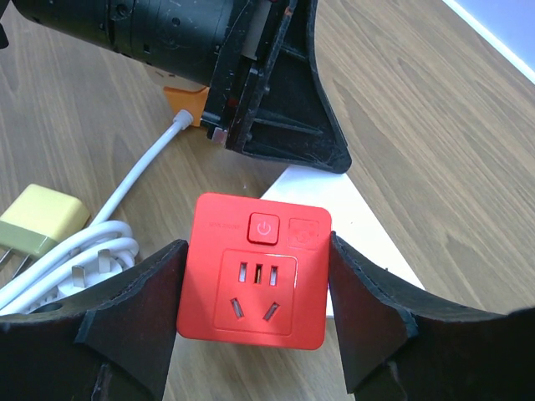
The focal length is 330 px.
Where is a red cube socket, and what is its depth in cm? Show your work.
Pixel: (255, 286)
Edges: (249, 343), (263, 200)
Apparent size = sqrt((263 - 249)^2 + (343 - 200)^2) = 144 px
True size ≈ 5.8 cm
Depth = focal length * true size / apparent size = 330 * 5.8 / 144 = 13.3 cm
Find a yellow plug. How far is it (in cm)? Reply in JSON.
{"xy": [43, 216], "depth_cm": 22.5}
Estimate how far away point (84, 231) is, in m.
0.196
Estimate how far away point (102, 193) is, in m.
0.260
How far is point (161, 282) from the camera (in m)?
0.113
